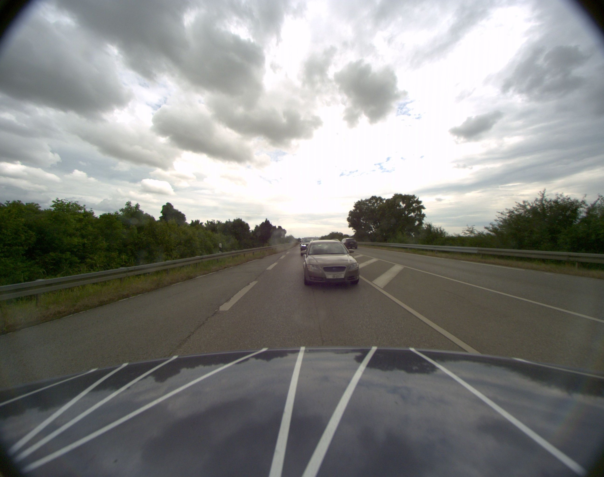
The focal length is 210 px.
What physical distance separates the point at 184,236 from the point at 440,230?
85.2 ft

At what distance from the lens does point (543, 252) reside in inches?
386

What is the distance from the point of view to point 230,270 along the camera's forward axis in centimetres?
1177

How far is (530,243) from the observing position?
433 inches

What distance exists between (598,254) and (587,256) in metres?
0.54

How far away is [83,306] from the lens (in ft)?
17.6

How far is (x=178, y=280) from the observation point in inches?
334

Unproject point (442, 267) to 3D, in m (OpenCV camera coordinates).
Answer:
(6.89, 1.31, 10.47)

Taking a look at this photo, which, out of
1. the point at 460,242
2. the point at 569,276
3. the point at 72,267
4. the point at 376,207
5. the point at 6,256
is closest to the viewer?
the point at 569,276

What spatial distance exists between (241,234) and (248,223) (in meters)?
5.01

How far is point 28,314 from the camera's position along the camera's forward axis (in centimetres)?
469

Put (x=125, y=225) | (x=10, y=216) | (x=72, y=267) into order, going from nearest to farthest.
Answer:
1. (x=10, y=216)
2. (x=72, y=267)
3. (x=125, y=225)

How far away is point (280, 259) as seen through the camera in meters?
17.0

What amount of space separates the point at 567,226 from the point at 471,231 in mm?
6706

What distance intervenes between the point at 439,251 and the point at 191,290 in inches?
620

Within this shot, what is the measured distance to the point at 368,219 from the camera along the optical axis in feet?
132

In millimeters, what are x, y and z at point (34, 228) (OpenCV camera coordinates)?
(-15052, -698, 11861)

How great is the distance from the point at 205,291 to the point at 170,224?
2125 centimetres

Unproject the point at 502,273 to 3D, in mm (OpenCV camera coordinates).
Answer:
(8023, 1306, 8517)

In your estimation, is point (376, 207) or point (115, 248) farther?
point (376, 207)

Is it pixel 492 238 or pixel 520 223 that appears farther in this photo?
pixel 492 238

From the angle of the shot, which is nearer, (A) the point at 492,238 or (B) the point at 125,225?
(A) the point at 492,238

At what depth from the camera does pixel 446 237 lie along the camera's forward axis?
59.8ft
